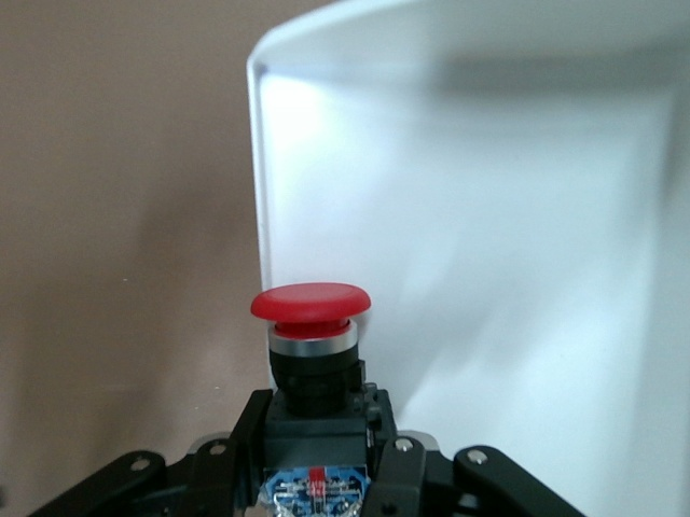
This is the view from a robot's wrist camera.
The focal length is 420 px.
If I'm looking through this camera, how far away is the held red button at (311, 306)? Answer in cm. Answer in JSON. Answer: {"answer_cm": 13.7}
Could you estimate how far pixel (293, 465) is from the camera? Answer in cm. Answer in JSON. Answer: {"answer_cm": 13.1}
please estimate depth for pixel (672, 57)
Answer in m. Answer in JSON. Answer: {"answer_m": 0.164}
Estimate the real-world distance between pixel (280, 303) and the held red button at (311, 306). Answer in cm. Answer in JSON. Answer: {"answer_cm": 1.1}
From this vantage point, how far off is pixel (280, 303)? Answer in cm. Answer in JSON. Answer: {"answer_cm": 13.9}
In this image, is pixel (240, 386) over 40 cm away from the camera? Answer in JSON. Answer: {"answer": false}
